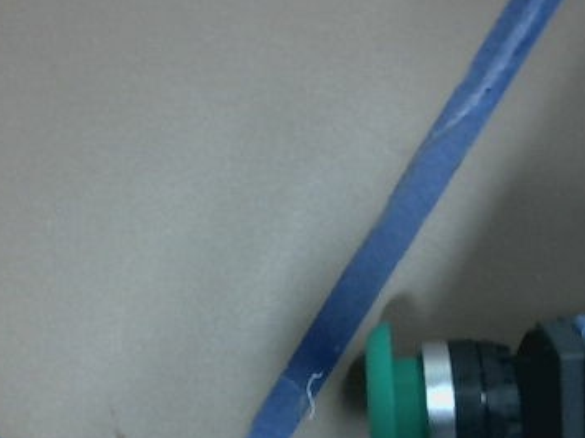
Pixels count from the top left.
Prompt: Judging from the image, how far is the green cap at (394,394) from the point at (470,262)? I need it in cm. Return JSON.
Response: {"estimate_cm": 4}

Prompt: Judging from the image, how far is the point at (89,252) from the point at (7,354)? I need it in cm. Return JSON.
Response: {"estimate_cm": 4}

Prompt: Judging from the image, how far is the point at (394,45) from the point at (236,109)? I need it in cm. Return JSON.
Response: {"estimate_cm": 4}

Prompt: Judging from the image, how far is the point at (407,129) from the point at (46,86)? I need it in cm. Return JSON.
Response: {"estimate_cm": 9}

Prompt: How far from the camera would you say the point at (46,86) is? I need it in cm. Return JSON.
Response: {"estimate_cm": 19}

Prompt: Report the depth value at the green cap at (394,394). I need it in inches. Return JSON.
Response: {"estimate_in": 6}

